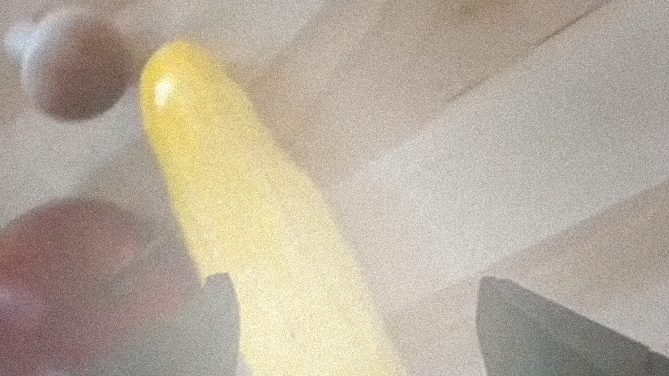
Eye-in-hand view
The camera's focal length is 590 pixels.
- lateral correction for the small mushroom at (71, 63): left by 0.07 m
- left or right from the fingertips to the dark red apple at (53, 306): left
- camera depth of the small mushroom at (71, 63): 0.15 m
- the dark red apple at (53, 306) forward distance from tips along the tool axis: 0.03 m
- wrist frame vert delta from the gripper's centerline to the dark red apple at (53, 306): down by 0.02 m
